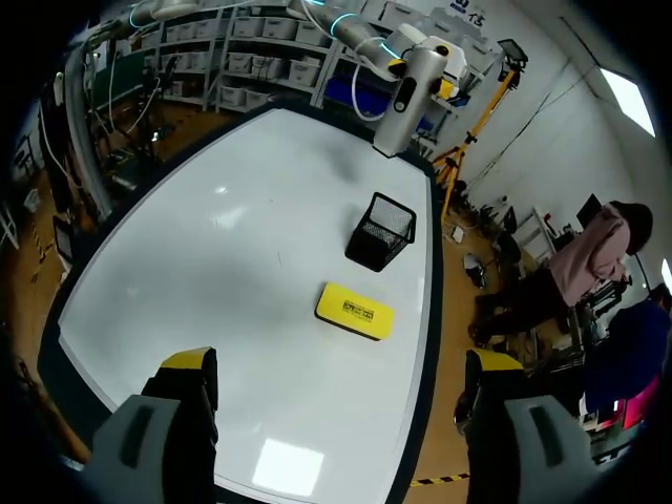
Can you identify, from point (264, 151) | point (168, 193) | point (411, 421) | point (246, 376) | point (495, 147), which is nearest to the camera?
point (246, 376)

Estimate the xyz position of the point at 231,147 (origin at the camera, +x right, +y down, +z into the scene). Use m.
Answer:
(-0.264, -0.264, 0.439)

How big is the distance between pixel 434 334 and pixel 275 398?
27.9cm

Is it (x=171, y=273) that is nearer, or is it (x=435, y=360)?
(x=171, y=273)

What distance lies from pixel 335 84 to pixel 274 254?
1.80 meters

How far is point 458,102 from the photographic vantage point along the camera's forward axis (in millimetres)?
1322

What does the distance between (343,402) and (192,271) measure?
27.9cm

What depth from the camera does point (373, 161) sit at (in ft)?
1.96

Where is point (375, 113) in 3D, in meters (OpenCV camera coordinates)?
(0.280, -1.180, 1.537)

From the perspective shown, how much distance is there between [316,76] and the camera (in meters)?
1.45

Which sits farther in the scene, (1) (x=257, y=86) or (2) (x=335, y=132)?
(1) (x=257, y=86)

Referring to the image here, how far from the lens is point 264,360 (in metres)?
0.25

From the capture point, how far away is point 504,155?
1833 millimetres

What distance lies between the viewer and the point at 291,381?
242 millimetres

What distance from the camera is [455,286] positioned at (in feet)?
5.28

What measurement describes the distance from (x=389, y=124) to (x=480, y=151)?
8.009ft

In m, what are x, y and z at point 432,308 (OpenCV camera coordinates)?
(0.169, 0.095, 0.381)

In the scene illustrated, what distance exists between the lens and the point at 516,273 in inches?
79.12

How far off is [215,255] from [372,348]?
27.1cm

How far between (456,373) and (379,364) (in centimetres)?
129.7

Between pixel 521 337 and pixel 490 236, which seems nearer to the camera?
pixel 521 337

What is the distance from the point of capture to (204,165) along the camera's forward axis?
38.1cm

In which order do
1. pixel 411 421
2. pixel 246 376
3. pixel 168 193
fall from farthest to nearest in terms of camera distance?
pixel 168 193 → pixel 411 421 → pixel 246 376
